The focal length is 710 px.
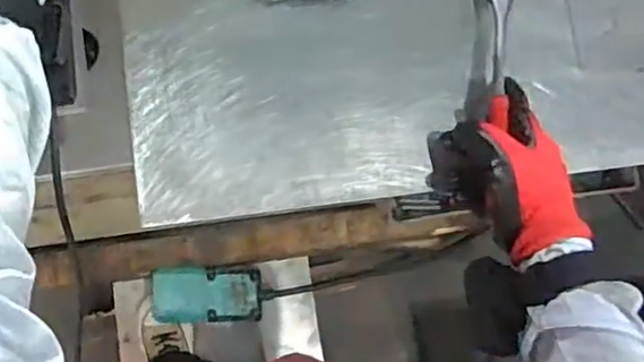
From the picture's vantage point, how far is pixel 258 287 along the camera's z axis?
1.383 metres

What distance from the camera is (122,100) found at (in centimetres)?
61.0

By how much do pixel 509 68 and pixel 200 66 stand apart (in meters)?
0.282

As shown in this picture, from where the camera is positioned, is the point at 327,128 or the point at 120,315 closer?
the point at 327,128

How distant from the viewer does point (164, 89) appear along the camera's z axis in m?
0.613

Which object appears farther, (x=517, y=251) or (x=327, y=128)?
(x=327, y=128)

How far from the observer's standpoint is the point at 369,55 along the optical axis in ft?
2.123

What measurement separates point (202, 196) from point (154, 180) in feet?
0.141

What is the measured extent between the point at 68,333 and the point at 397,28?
0.968 meters

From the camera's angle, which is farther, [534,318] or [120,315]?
[120,315]

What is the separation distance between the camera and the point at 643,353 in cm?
47.6

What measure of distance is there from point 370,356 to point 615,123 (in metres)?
0.881

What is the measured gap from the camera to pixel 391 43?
65.1 centimetres

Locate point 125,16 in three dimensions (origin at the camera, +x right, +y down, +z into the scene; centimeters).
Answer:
(-17.6, -14.8, 61.8)

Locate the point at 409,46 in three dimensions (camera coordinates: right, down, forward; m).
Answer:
(0.077, -0.121, 0.653)

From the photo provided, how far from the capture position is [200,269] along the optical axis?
1.312 metres

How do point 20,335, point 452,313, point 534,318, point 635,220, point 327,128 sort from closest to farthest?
point 20,335
point 534,318
point 327,128
point 452,313
point 635,220

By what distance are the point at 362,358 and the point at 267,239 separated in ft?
1.007

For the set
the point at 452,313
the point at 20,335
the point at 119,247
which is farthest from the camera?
the point at 452,313

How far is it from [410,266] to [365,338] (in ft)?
0.588

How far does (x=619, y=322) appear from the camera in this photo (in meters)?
0.487

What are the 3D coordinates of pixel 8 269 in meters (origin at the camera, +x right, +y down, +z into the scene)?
(-0.145, 0.041, 0.313)

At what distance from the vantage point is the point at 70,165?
589 millimetres
